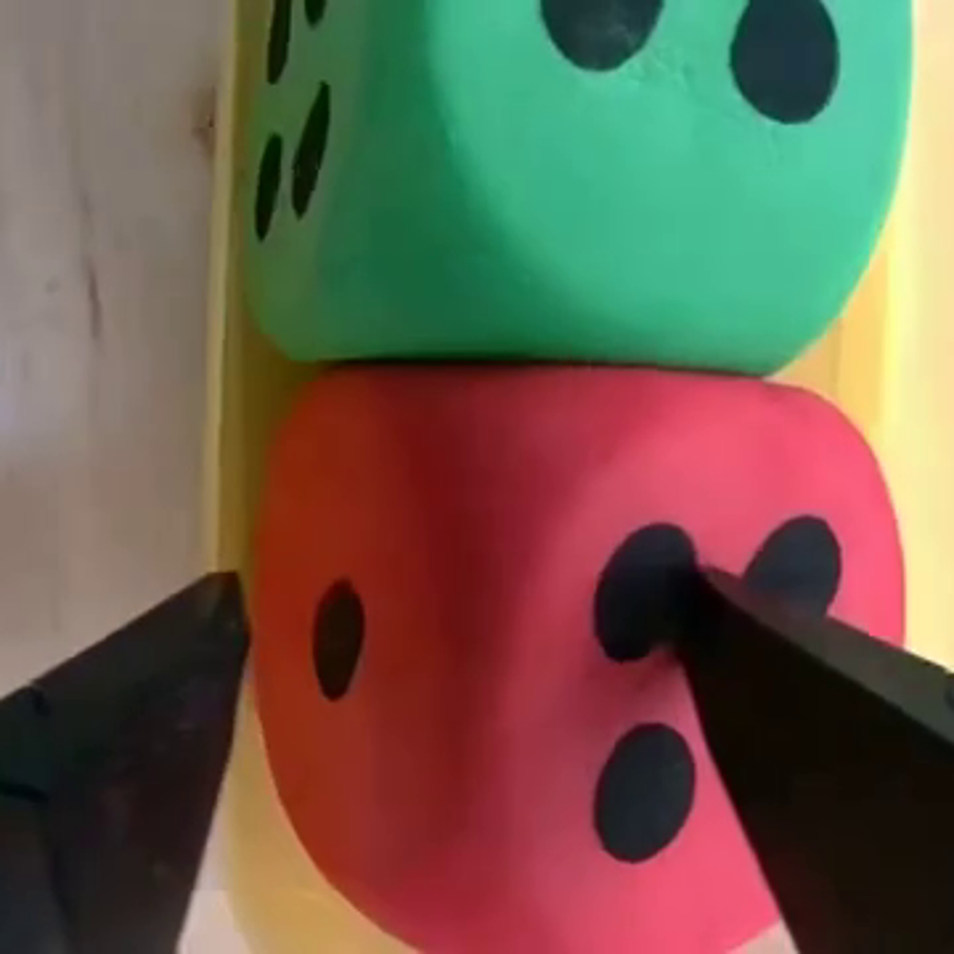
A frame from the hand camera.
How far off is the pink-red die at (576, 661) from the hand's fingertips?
1.8 centimetres
